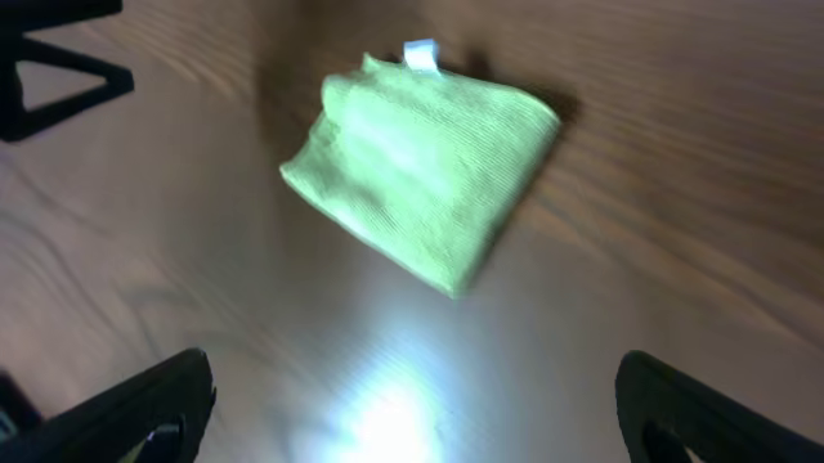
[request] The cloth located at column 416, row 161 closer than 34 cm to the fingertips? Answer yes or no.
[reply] yes
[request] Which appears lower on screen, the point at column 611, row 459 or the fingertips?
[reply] the point at column 611, row 459
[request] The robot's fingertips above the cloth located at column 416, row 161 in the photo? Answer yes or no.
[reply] no
